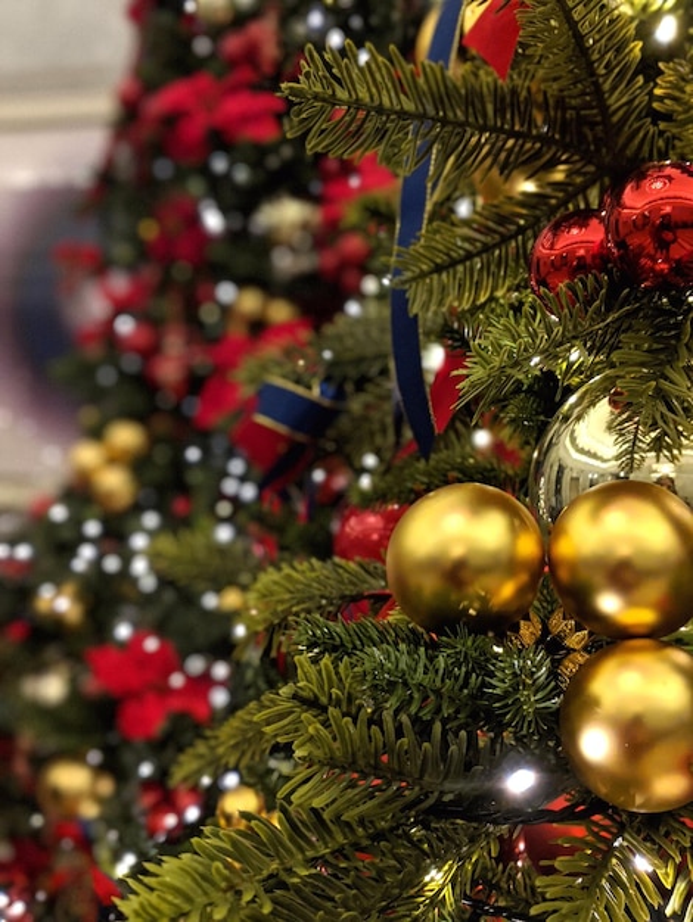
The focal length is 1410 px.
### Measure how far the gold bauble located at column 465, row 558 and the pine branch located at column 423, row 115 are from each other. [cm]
21.4 centimetres

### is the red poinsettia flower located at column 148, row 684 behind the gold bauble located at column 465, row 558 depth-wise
Yep.

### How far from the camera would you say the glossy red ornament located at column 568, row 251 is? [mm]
636 millimetres.

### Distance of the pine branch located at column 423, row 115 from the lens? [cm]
Somewhere near 64.8 centimetres.

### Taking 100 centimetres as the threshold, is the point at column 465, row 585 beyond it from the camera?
Nope.

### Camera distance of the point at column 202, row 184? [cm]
Roughly 193.2 centimetres from the viewpoint.

